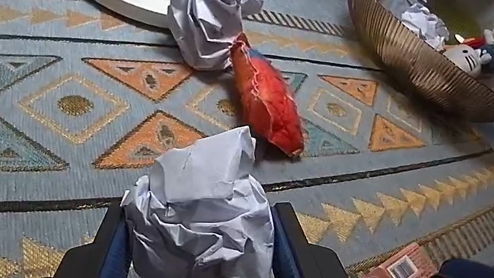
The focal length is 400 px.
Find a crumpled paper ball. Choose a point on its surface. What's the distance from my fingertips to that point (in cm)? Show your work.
Where the fingertips would meet: at (196, 214), depth: about 13.1 cm
Crumpled paper ball: at (202, 222), depth: about 10.2 cm
Ahead = object depth - fingertip depth = 10.2 - 13.1 = -2.9 cm
Right of the fingertips: about 0.2 cm
Down from the fingertips: about -0.5 cm
Total distance = sqrt(ahead^2 + right^2 + down^2) = sqrt((-2.9)^2 + 0.2^2 + (-0.5)^2) = 2.9 cm
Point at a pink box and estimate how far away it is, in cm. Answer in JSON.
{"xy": [400, 264], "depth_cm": 17.2}
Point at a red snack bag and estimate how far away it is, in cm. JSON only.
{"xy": [267, 99], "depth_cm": 22.6}
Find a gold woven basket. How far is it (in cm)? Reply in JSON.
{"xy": [429, 73], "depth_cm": 31.4}
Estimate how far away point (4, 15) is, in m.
0.253
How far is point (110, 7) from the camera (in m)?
0.295
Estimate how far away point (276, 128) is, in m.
0.226
